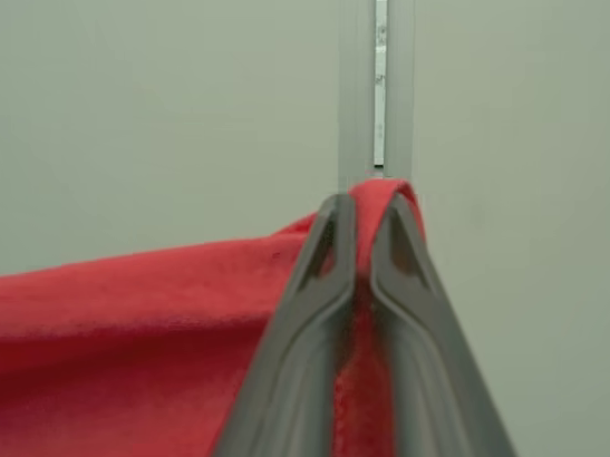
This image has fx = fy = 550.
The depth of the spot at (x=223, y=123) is 0.59 m.
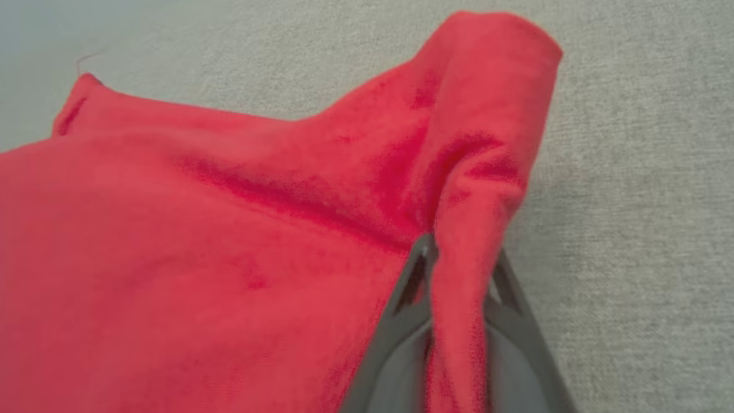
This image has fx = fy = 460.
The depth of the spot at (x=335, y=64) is 0.23 m.
